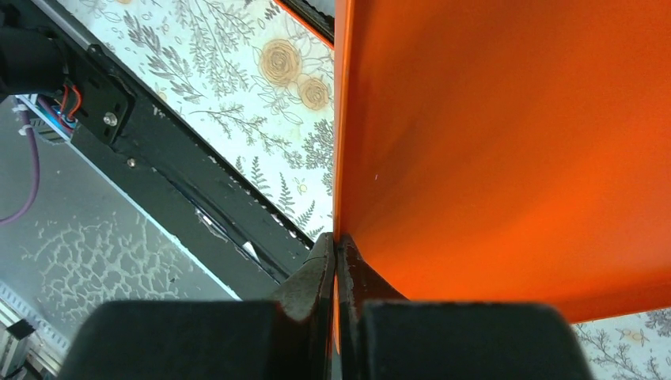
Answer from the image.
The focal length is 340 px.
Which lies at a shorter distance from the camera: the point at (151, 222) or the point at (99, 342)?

The point at (99, 342).

